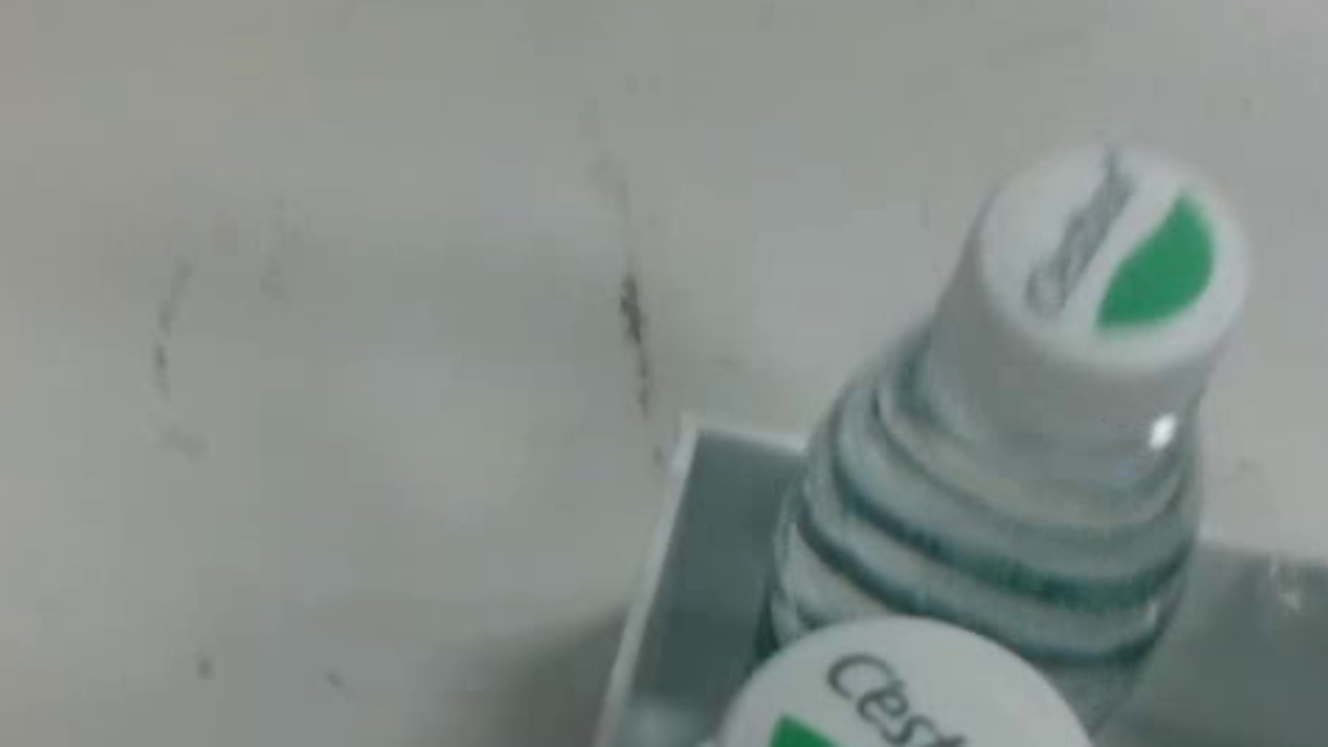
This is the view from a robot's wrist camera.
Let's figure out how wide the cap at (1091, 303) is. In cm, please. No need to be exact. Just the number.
3

